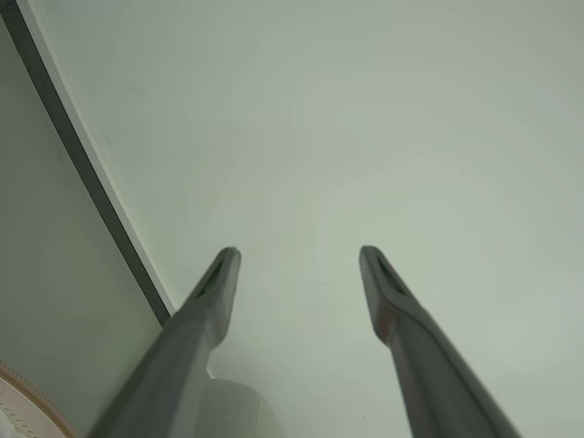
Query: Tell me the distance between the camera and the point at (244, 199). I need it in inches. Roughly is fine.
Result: About 26 in.
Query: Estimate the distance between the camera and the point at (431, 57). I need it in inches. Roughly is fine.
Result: About 21 in.
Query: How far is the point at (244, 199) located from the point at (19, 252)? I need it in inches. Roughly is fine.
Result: About 16 in.
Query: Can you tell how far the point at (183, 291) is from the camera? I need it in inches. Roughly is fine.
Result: About 31 in.
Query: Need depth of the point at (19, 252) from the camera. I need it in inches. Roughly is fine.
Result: About 19 in.
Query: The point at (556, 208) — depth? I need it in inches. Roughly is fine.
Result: About 26 in.
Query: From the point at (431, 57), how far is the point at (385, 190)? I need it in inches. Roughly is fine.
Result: About 10 in.
